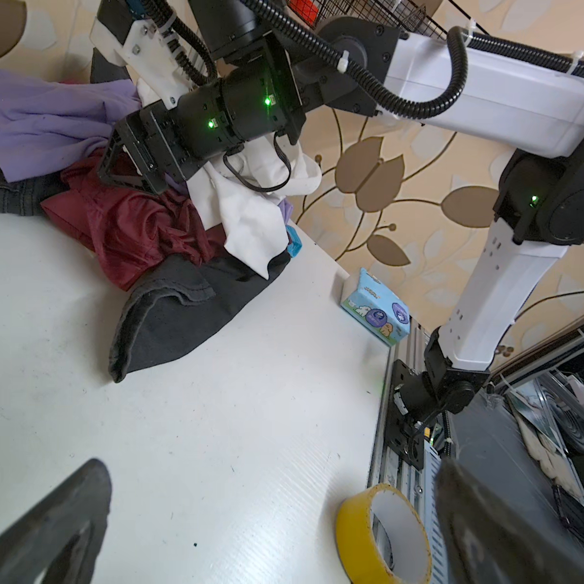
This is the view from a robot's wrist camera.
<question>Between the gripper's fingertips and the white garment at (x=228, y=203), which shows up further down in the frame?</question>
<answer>The gripper's fingertips.</answer>
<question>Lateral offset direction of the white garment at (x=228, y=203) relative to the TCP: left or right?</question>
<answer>Left.</answer>
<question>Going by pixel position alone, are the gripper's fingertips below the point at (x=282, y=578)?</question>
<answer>No.</answer>
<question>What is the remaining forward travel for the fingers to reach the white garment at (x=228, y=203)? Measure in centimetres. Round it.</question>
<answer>31cm.</answer>
